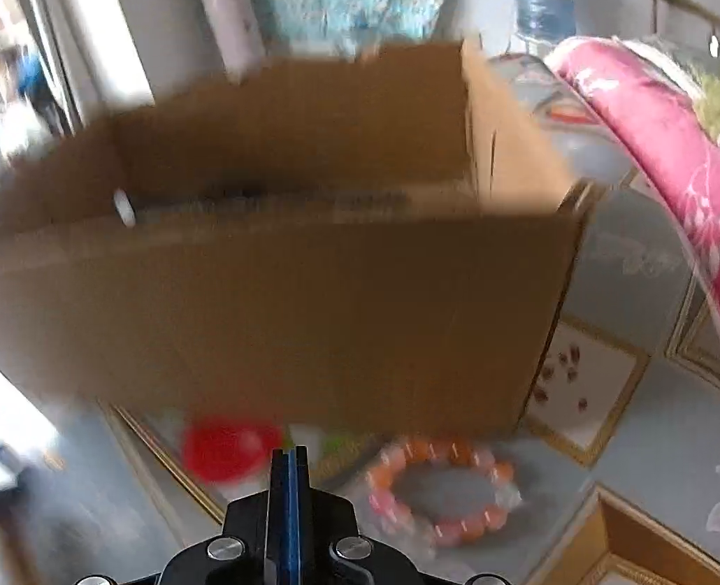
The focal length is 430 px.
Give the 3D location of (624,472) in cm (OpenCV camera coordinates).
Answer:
(10.8, 6.4, 13.6)

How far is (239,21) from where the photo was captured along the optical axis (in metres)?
1.567

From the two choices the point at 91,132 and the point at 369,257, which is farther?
the point at 91,132

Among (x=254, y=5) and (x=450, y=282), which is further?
(x=254, y=5)

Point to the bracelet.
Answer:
(440,490)

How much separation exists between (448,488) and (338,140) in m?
0.245

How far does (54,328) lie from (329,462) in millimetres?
132

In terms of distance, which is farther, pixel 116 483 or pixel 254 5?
pixel 254 5

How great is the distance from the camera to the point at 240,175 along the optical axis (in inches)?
12.94

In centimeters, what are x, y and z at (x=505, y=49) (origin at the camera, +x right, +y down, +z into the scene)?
(71.7, -115.0, 171.5)

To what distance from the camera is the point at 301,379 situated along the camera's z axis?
0.155m

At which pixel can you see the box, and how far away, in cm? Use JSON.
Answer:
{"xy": [270, 312], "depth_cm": 13.1}

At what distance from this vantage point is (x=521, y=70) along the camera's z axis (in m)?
0.520

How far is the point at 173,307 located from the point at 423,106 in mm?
225

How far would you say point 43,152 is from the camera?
0.744ft

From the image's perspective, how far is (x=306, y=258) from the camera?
0.374ft

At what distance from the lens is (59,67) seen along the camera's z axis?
1.222 metres

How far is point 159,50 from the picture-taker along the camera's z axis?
1.441 m

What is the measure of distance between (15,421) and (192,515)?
14.9 centimetres
